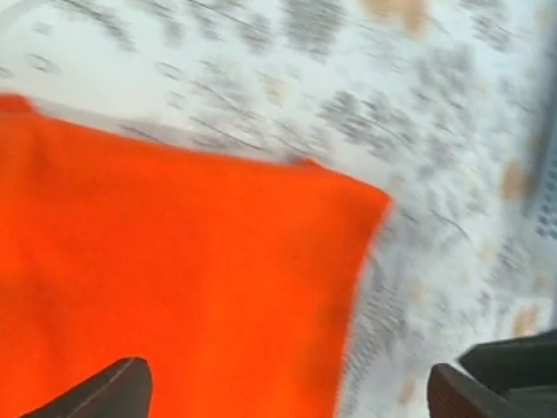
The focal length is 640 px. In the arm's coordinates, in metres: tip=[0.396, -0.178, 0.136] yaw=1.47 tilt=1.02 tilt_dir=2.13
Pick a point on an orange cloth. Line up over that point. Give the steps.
Orange cloth: pixel (60, 247)
Where the gripper would land: (53, 293)
Error right in the image ≈ 0.006 m
Error up in the image ≈ 0.015 m
Image right, in the arm's axes = (cos(yaw), sin(yaw)) = (cos(1.47), sin(1.47)) = (0.101, 0.995)
Image up, in the arm's axes = (-sin(yaw), cos(yaw)) = (-0.995, 0.101)
Move = error right × image right + error up × image up = 0.006 × (0.101, 0.995) + 0.015 × (-0.995, 0.101) = (-0.014, 0.007) m
Goal = tip + move = (0.396, -0.178) + (-0.014, 0.007) = (0.382, -0.171) m
Distance to move = √((-0.014)² + 0.007²) = 0.016 m
Already lined up (within 0.02 m)? 0.016 < 0.02, so yes
